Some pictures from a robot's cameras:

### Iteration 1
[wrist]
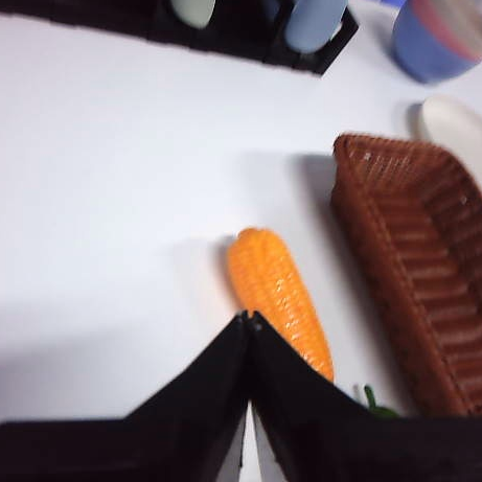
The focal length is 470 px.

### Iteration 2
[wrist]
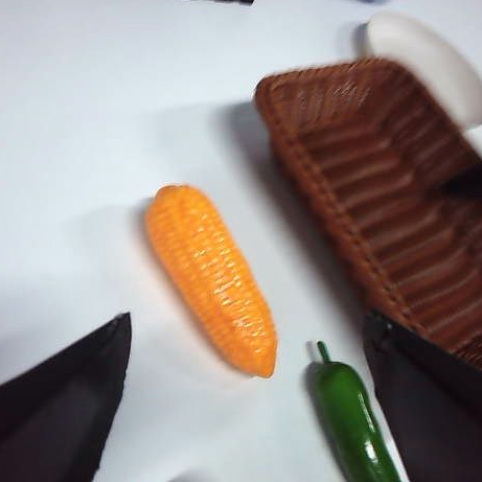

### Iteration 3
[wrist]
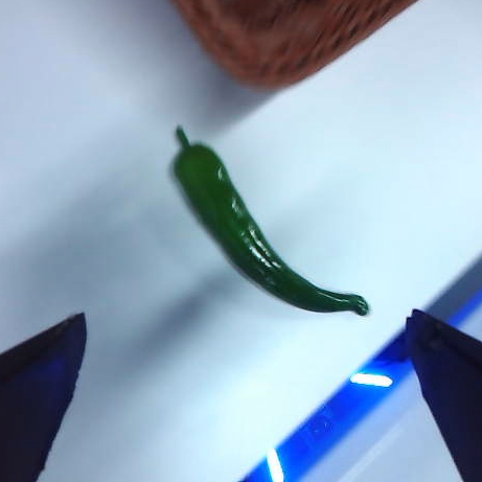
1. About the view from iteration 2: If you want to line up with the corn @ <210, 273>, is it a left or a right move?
Left
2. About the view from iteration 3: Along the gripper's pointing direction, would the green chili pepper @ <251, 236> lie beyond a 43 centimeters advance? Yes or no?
No
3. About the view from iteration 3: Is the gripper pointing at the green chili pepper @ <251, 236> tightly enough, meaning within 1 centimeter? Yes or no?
No
